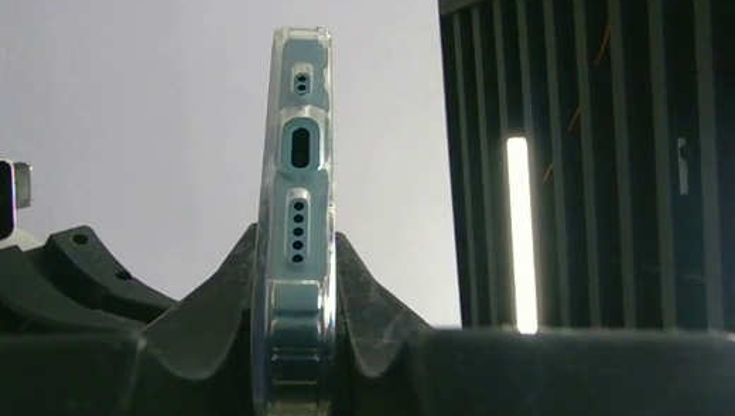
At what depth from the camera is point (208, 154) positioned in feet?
2.77

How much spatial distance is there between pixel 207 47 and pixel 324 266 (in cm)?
80.3

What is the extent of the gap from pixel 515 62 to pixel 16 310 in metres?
2.55

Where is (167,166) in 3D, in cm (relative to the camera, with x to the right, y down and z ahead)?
(-27.7, -5.7, 82.0)

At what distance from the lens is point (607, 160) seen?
225.3 cm

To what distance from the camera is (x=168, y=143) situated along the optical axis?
0.82 metres

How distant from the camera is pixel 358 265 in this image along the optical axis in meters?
0.12

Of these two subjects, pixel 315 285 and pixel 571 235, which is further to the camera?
pixel 571 235

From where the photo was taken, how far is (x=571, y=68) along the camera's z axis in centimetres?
233.2

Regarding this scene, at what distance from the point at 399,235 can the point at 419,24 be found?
338mm

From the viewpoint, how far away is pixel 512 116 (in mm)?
2645

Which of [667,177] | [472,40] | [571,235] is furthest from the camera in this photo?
[472,40]

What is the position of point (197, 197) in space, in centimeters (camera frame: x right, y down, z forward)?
(-24.1, -1.5, 84.1)

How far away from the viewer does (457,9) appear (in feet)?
9.23

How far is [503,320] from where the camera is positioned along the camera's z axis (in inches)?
112.62

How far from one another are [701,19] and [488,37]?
1.02 meters

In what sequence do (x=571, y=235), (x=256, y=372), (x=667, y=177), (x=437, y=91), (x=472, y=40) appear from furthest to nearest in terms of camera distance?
(x=472, y=40), (x=571, y=235), (x=667, y=177), (x=437, y=91), (x=256, y=372)

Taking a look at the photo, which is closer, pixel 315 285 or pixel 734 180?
pixel 315 285

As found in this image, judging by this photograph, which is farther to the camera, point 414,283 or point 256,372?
point 414,283

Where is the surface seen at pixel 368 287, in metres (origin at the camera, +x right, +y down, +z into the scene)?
(0.000, 0.013, 0.104)

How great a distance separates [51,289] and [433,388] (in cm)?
25.3

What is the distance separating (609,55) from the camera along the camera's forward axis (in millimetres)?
2159

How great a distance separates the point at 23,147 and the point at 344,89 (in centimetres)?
45.7
